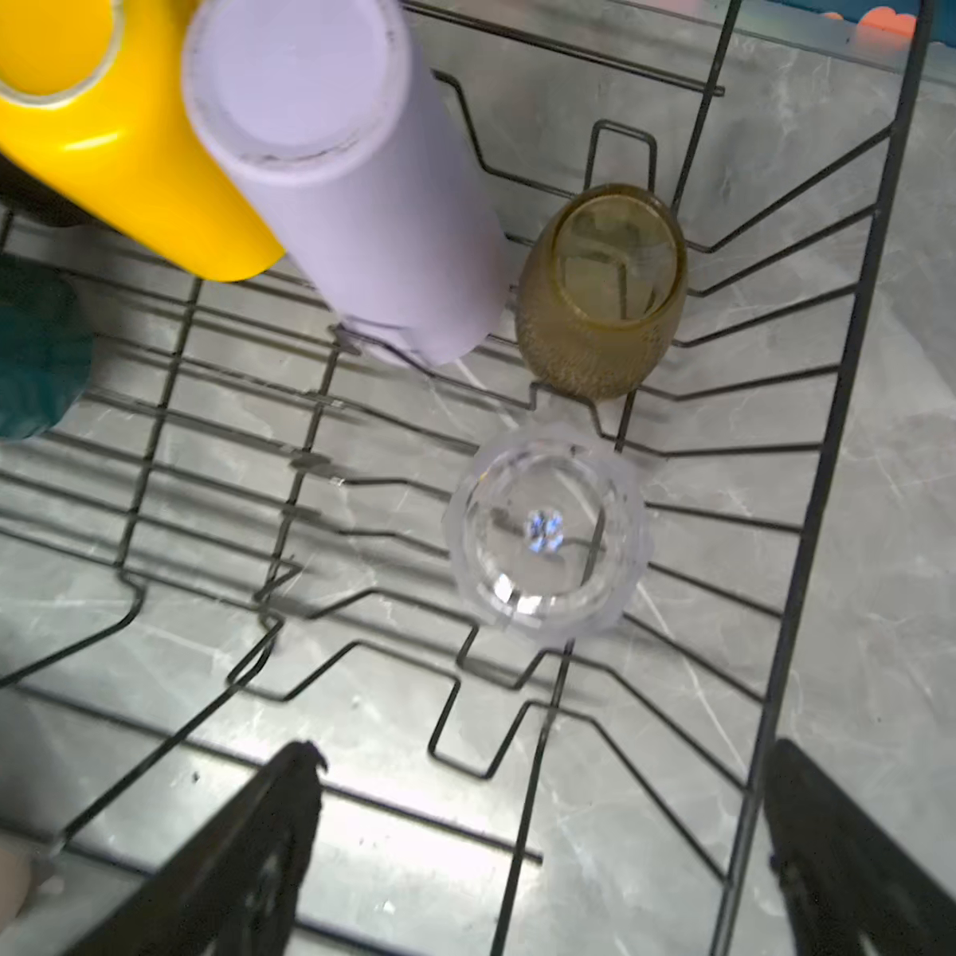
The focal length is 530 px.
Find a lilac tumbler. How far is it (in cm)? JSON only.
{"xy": [316, 111], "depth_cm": 13.2}
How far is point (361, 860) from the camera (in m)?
0.274
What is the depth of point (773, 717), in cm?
16.4
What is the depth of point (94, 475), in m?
0.286
